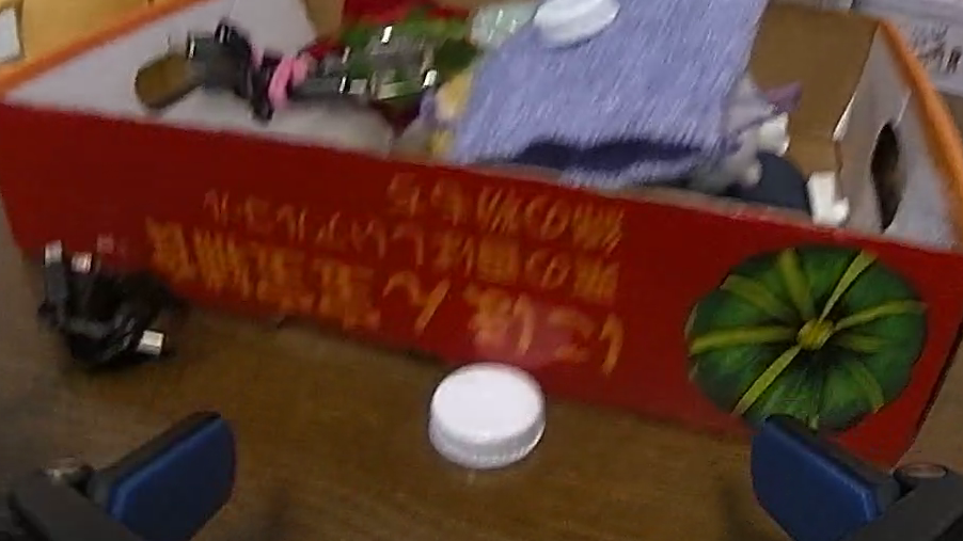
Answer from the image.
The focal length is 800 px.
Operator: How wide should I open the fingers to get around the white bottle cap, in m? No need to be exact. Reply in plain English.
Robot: I'd estimate 0.03 metres.
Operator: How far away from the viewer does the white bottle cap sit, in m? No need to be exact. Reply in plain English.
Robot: It's roughly 0.20 metres from the lens.
